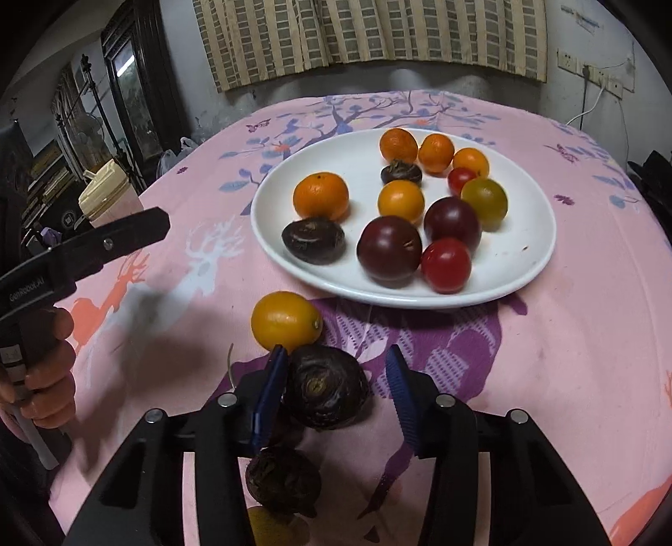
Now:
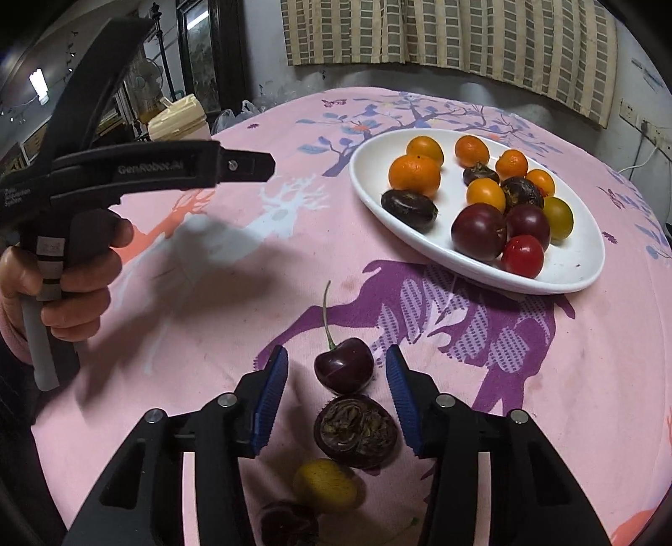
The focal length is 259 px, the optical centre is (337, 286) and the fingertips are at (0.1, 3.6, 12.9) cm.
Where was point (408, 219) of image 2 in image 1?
[309, 253]
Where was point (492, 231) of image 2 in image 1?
[399, 246]
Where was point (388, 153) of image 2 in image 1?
[299, 174]
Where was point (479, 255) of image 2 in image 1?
[391, 275]
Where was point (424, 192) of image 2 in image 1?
[332, 213]
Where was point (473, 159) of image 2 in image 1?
[397, 154]
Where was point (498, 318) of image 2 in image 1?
[426, 340]
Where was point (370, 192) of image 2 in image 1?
[268, 232]
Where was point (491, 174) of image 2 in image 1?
[410, 170]
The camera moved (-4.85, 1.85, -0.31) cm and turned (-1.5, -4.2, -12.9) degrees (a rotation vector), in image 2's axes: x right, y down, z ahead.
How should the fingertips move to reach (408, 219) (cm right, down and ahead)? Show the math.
Same point in image 1: (309, 253)
Lens distortion: small
Without the rotation = (309, 253) rotated by (1.5, 4.2, 12.9) degrees = (337, 243)
Disparity in x = 337 - 408 = -71 px
Pixels from centre = 337 - 337 = 0 px
Depth = (focal length * move right - pixels from centre * move ahead) / disparity = (259 * (-4.85) - 0 * (-0.31)) / (-71) = (-1256.15 - 0) / (-71) = -1256.15 / (-71) = 17.7 cm
Right of the camera: about 5.0 cm
Down from the camera: about -4.8 cm
From the fingertips = (right, down, depth) - fingertips = (5.0, -4.8, 17.7) - (0.1, 3.6, 12.9) = (4.9, -8.4, 4.8) cm
Is that point where the fingertips would close? no
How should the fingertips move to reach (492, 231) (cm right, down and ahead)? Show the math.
Same point in image 1: (399, 246)
Lens distortion: too large to triangulate
Depth: about 13.7 cm
Right of the camera: about 9.6 cm
Down from the camera: about -3.4 cm
From the fingertips = (right, down, depth) - fingertips = (9.6, -3.4, 13.7) - (0.1, 3.6, 12.9) = (9.5, -7.0, 0.8) cm
Is that point where the fingertips would close? no
